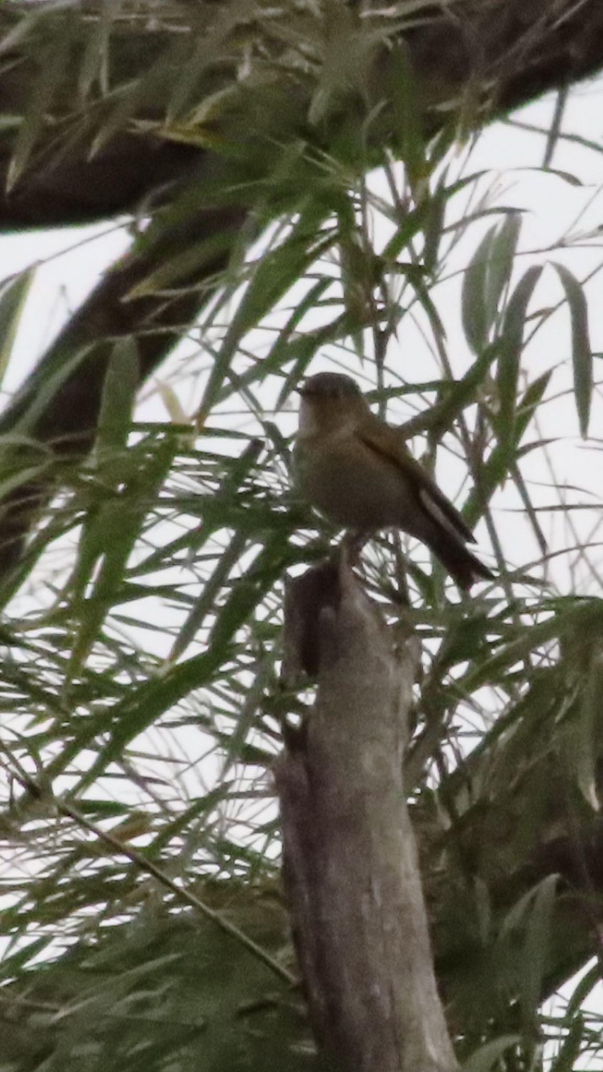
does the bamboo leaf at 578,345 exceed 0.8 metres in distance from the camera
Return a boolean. true
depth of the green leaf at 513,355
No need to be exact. approx. 1.4 metres
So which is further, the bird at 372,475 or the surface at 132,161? the surface at 132,161
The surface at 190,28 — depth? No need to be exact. approx. 1.5 metres
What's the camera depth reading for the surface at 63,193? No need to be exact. approx. 1.8 metres
